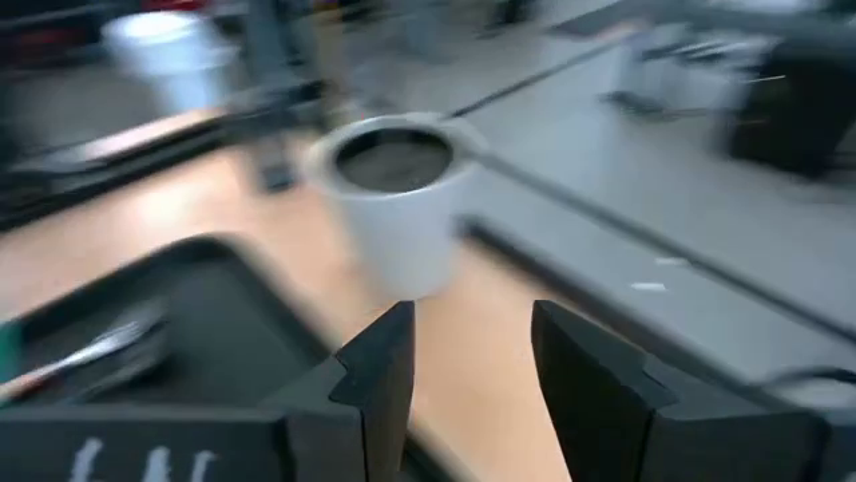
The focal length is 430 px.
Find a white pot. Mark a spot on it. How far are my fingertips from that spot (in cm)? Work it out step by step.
Where the fingertips would meet: pixel (471, 317), depth: about 10.9 cm
White pot: pixel (399, 222), depth: about 32.7 cm
Forward = object depth - fingertip depth = 32.7 - 10.9 = 21.8 cm
Right of the fingertips: about -3.3 cm
Down from the fingertips: about -3.4 cm
Distance = sqrt(forward^2 + right^2 + down^2) = sqrt(21.8^2 + (-3.3)^2 + (-3.4)^2) = 22.3 cm
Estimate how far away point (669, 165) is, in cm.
201.3
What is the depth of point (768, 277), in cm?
147.1
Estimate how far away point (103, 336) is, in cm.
39.7
